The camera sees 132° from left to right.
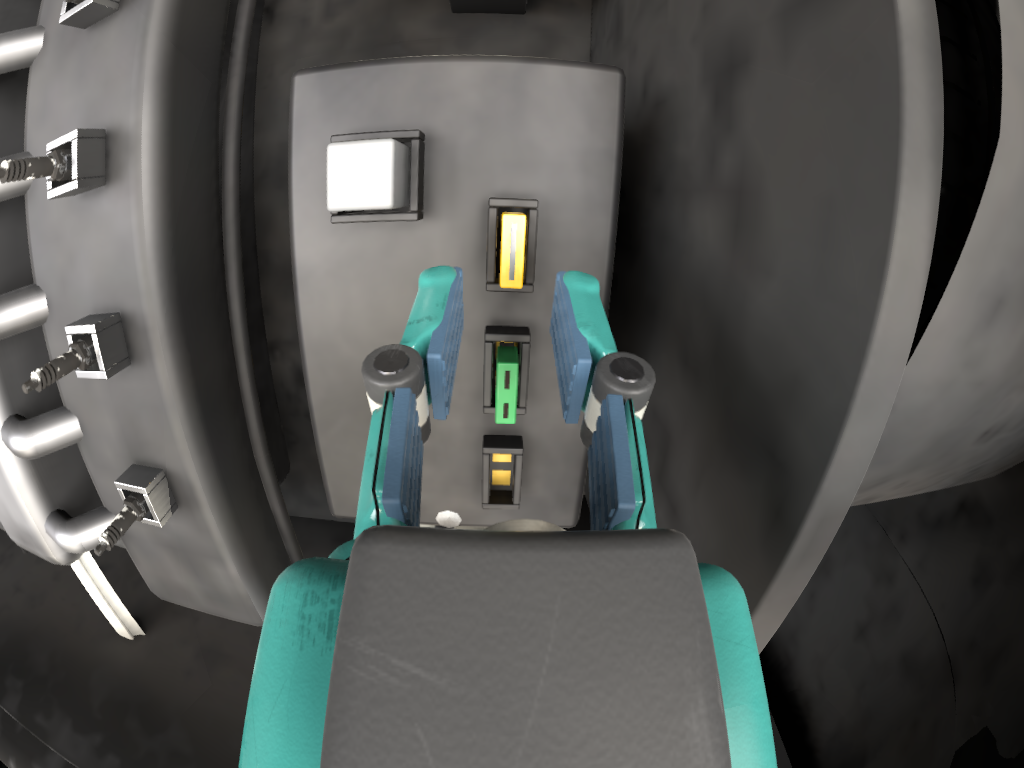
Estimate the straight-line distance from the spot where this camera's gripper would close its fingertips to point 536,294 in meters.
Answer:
0.07

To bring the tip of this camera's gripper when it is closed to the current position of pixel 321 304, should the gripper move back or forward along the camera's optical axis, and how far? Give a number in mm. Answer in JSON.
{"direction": "forward", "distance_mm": 68}

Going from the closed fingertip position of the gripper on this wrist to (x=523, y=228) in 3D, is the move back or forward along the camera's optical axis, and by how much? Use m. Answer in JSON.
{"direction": "forward", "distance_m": 0.025}

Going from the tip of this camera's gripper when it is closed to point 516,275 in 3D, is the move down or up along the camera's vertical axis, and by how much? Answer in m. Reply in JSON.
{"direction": "up", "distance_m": 0.024}

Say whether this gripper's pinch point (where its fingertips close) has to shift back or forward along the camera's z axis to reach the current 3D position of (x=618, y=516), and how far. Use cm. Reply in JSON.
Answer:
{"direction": "back", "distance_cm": 5.5}

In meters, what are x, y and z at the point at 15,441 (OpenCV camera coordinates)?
(-0.403, 0.047, 0.194)

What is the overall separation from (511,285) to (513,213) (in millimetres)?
28

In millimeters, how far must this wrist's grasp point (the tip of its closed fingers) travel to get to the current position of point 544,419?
105

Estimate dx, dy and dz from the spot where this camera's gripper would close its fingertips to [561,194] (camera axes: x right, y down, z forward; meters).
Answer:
(0.023, -0.067, 0.051)

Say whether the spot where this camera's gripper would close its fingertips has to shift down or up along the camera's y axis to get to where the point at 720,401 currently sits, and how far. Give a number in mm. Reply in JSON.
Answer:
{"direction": "down", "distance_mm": 25}

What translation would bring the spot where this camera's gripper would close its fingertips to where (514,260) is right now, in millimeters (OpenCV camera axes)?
(2, -29, 29)

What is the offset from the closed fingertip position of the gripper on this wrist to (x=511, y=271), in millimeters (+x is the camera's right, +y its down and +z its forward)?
(1, -25, 31)

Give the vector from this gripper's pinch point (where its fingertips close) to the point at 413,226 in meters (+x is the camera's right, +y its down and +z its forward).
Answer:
(-0.044, -0.054, 0.055)

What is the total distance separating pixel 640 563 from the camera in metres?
0.04

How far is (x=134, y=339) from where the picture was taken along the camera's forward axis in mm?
215

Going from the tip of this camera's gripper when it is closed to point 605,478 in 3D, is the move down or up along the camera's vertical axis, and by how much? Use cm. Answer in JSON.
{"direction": "down", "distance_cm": 3.8}

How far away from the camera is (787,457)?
0.12 metres

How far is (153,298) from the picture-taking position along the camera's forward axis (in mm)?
208
